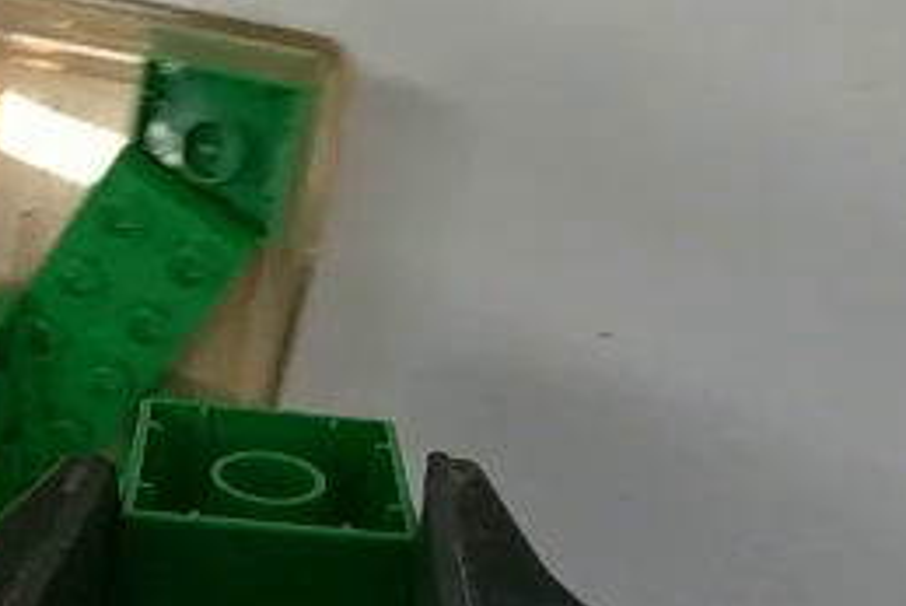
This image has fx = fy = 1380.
Want the square green brick near x=264, y=523 farther from the image centre? Push it from which side, left or right?
Right

Does moving the curved dark green lego near x=225, y=131 to the image centre require increasing its x-coordinate?
Yes

